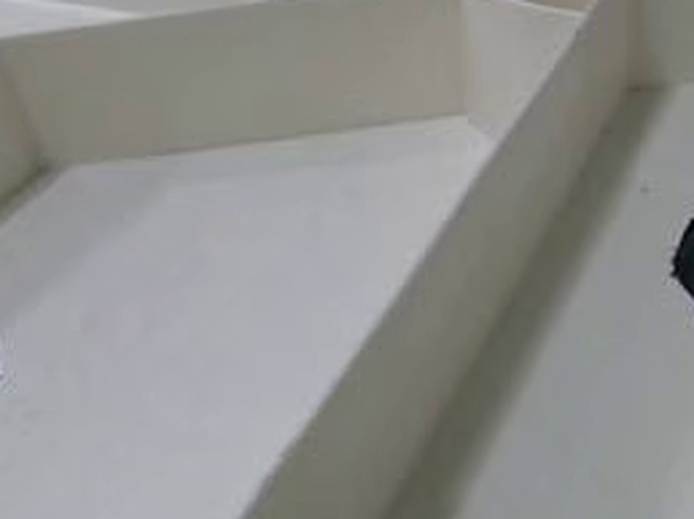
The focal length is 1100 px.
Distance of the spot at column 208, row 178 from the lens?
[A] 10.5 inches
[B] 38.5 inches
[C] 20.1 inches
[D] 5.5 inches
[A]

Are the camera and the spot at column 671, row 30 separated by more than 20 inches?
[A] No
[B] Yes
[A]

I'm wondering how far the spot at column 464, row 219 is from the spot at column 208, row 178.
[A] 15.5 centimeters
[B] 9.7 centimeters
[B]

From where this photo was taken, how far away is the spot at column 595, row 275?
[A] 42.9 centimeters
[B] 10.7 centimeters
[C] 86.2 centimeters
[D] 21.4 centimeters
[D]

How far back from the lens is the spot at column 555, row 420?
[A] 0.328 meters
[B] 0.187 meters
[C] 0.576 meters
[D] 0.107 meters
[B]

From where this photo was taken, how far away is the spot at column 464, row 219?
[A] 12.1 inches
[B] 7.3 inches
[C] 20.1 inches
[B]

